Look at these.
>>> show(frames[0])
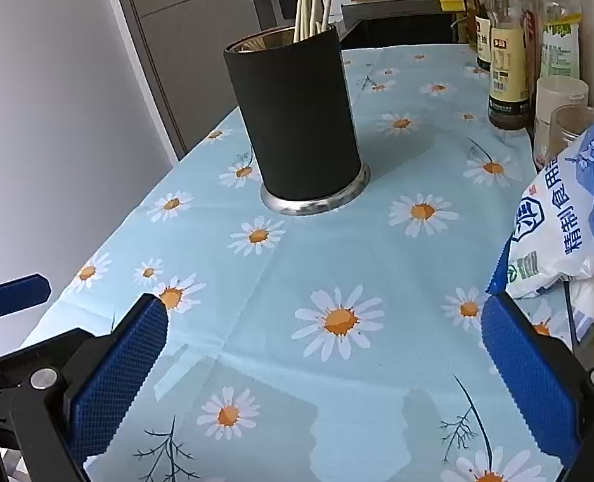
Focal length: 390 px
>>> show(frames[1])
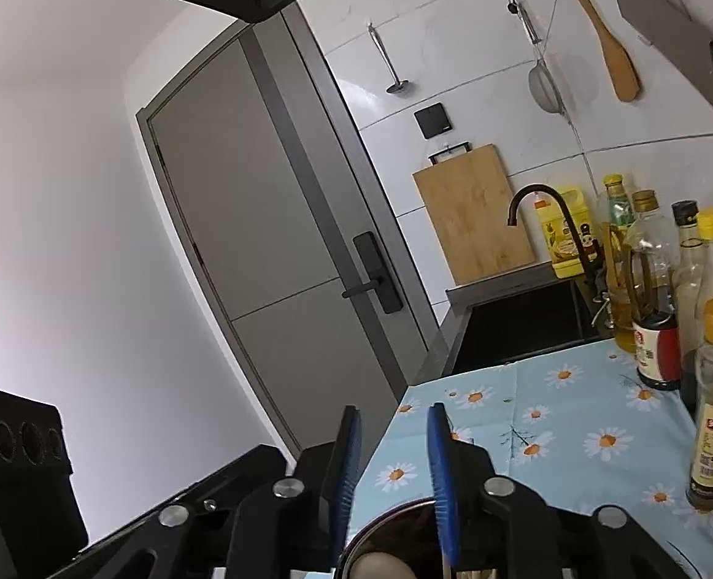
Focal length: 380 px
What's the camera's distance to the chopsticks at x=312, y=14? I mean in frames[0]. It's roughly 327 millimetres from the lens.
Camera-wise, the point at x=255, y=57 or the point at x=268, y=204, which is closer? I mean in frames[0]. The closer one is the point at x=255, y=57.
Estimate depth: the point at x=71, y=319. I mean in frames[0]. It's 343 millimetres away.
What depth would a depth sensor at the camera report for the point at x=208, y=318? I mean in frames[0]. Estimated at 308 millimetres.
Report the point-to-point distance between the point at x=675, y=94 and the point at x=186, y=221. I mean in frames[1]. Somewhere around 1660 millimetres.
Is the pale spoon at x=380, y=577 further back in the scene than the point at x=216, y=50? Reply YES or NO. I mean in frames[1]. NO.
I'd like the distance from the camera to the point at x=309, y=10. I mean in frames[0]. Looks like 329 millimetres.
